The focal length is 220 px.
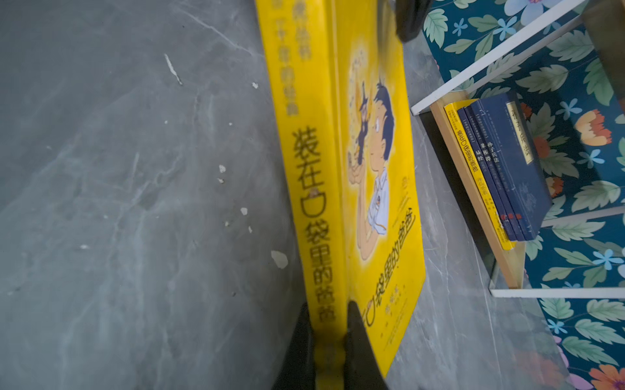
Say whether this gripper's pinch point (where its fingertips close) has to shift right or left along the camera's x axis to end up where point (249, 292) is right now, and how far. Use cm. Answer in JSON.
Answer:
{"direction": "left", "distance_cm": 4.1}

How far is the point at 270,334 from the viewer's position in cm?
12.1

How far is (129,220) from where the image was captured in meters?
0.097

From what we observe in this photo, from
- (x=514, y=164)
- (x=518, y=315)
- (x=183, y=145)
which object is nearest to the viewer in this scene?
(x=183, y=145)

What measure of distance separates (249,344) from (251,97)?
146mm

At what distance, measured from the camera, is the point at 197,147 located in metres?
0.125

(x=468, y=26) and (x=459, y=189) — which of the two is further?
(x=468, y=26)

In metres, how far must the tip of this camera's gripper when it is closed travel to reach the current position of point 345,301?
0.032

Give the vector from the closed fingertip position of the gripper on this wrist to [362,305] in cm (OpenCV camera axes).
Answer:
(1.9, 0.5, 1.6)

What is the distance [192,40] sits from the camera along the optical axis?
142 millimetres

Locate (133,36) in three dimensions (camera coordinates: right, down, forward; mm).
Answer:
(-107, -79, 121)

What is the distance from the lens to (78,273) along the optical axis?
0.084 metres

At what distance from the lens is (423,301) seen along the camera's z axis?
0.730ft

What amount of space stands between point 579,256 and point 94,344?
71.7 cm

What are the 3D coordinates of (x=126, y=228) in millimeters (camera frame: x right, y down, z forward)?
(-88, 17, 96)

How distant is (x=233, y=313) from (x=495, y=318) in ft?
1.227

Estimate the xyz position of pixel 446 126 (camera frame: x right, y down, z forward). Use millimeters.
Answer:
(165, -80, 306)

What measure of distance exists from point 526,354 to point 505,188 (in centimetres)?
27.7

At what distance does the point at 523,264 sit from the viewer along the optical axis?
354 millimetres

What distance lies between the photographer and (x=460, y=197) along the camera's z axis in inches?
14.09

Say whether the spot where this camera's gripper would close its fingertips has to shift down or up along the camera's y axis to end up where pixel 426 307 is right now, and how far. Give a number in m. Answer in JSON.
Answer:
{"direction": "down", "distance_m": 0.063}

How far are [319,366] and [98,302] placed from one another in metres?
0.088

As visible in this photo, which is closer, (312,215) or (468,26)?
(312,215)

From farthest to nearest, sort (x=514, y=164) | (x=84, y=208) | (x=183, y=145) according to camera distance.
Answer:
(x=514, y=164) → (x=183, y=145) → (x=84, y=208)

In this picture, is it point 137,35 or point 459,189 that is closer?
point 137,35

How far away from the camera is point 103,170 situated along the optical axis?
98 millimetres

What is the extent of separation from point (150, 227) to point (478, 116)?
0.352 meters
